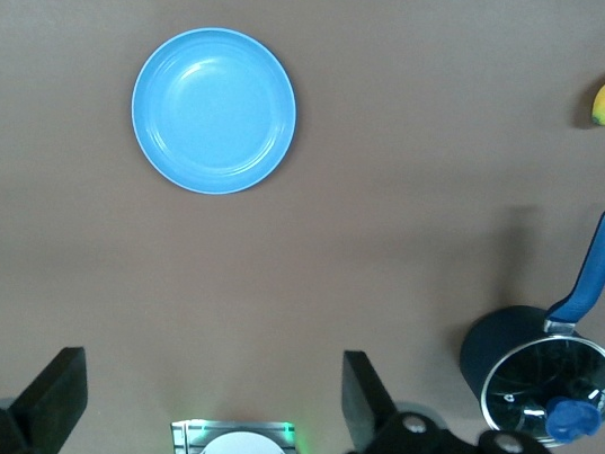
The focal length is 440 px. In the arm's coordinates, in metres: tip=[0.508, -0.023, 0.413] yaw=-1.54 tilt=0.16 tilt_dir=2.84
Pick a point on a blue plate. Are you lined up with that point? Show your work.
Blue plate: pixel (213, 99)
Going straight down, the gripper lands at: (251, 164)
Offset right in the image ≈ -0.047 m
Offset up in the image ≈ 0.080 m
Image right, in the arm's axes = (cos(yaw), sin(yaw)) = (cos(-1.54), sin(-1.54)) = (0.031, -1.000)
Image up, in the arm's axes = (-sin(yaw), cos(yaw)) = (1.000, 0.031)
Move = offset right × image right + offset up × image up = -0.047 × (0.031, -1.000) + 0.080 × (1.000, 0.031) = (0.079, 0.049) m
Target = tip + move = (0.508, -0.023) + (0.079, 0.049) = (0.587, 0.026) m
Distance to move = √(0.079² + 0.049²) = 0.093 m
Lined up (within 0.02 m)? 0.093 ≥ 0.02, so no
